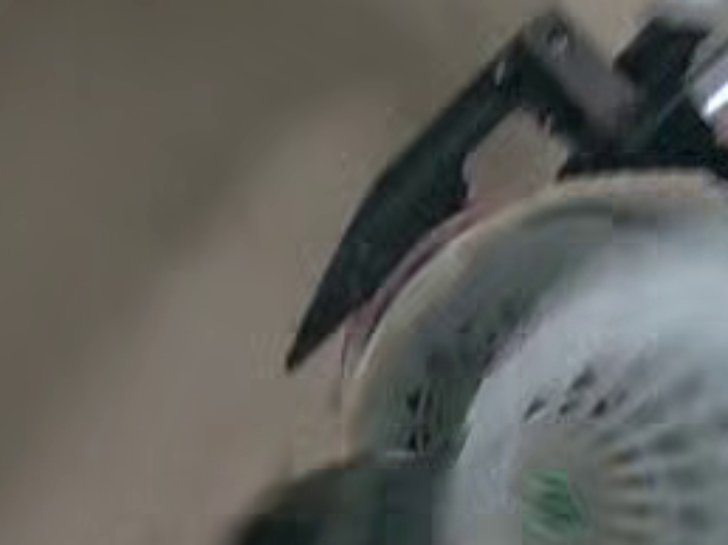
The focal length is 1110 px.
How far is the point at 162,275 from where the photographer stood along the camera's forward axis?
27.0cm

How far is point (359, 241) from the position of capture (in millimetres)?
217

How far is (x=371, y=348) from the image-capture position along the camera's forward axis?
0.134 m

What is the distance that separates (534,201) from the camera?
0.133 m

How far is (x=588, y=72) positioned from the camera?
0.200m

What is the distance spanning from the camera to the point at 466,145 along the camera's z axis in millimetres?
216
